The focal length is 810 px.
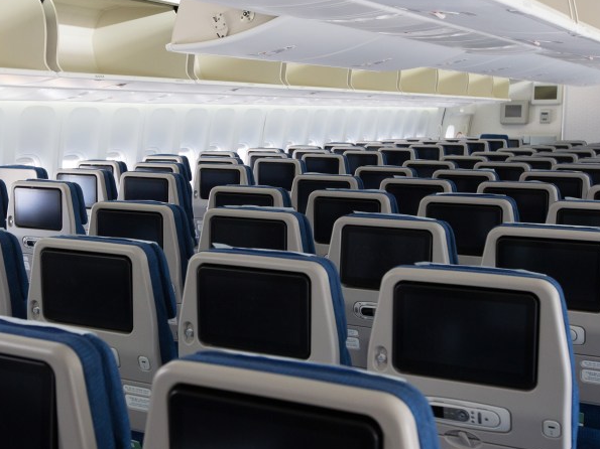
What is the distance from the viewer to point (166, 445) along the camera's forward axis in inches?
62.3

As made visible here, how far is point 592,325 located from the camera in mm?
3715

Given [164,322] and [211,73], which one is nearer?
[164,322]

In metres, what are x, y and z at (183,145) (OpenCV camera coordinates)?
(-2.27, -1.54, 15.61)

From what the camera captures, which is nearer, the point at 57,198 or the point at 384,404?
the point at 384,404

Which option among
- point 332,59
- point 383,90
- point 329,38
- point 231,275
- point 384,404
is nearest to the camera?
point 384,404

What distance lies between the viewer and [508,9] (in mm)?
5057

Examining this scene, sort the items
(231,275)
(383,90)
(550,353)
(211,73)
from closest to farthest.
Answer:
(550,353) < (231,275) < (211,73) < (383,90)

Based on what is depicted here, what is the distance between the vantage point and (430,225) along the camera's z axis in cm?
398

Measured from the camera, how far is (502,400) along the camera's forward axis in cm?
265

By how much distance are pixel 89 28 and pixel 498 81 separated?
56.2 ft

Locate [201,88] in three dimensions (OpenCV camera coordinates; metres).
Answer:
(-1.42, -1.95, 11.56)

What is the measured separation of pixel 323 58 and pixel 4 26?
344 centimetres

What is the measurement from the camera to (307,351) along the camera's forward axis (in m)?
2.95

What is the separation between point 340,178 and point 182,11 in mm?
2064

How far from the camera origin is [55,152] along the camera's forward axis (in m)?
11.9

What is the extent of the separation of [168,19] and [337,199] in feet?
19.0

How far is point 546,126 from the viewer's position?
25.9 meters

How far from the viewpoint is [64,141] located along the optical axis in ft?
39.7

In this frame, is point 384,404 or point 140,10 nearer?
point 384,404

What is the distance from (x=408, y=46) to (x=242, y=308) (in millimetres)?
6217

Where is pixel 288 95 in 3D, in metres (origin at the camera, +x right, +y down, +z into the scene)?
(-0.21, -2.31, 14.54)

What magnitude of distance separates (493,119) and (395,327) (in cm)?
2591
